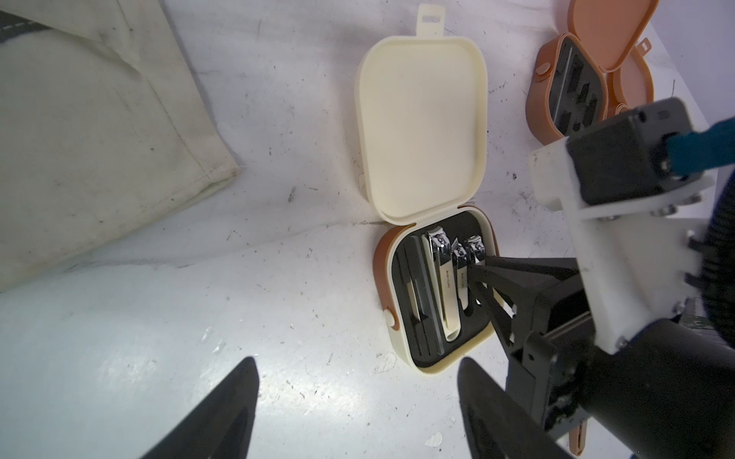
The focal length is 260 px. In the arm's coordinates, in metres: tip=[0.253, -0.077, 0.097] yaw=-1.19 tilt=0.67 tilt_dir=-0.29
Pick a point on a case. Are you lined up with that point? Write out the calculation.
Case: at (422, 75)
Spot straight below the gripper: (306, 313)
Offset right in the picture ≈ 0.067 m
Offset up in the picture ≈ 0.146 m
Picture right, in the arm's axes = (cos(yaw), sin(yaw)) = (cos(-1.19), sin(-1.19)) = (0.372, -0.928)
Picture up, in the arm's axes = (-sin(yaw), cos(yaw)) = (0.928, 0.372)
Move = offset right · picture right + offset up · picture up = 0.067 · (0.372, -0.928) + 0.146 · (0.928, 0.372) = (0.160, -0.008) m
New position = tip + move = (0.253, -0.077) + (0.160, -0.008) = (0.413, -0.085) m
Distance to move = √(0.160² + (-0.008)²) = 0.160 m
Lined up (within 0.02 m)? 0.160 ≥ 0.02, so no
